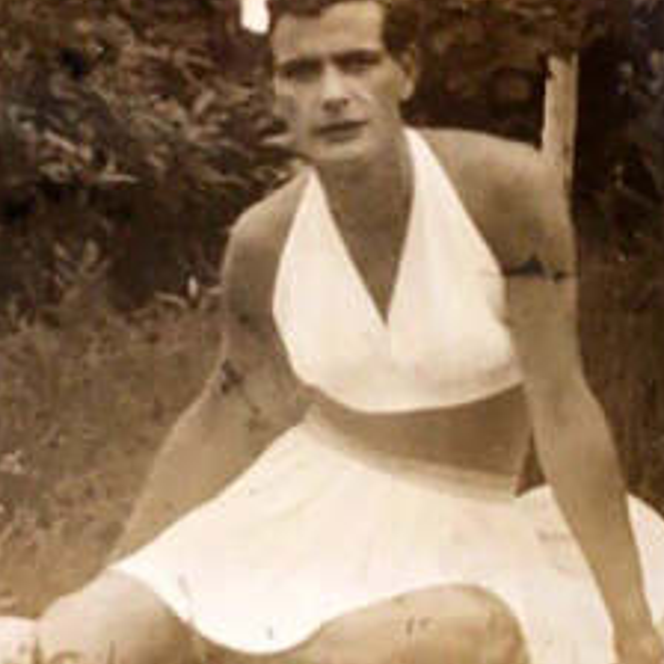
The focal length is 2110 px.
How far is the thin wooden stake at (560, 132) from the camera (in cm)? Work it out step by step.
Opposite edges: (576, 54), (567, 193)
Real size ≈ 23.7 cm
Apparent size = √((576 - 567)² + (193 - 54)²) = 139 px
Distance = focal length × real size / apparent size = 2110 × 23.7 / 139 = 359.8 cm
